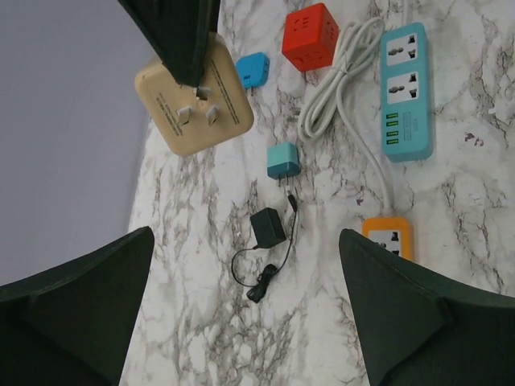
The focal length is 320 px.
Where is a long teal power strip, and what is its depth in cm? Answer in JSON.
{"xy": [406, 133], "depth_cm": 34.8}
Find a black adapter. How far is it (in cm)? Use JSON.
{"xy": [267, 225], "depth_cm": 44.0}
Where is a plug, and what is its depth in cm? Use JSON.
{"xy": [253, 67], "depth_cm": 52.9}
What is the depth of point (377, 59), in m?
0.417
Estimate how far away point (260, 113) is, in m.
0.521
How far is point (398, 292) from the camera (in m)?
0.088
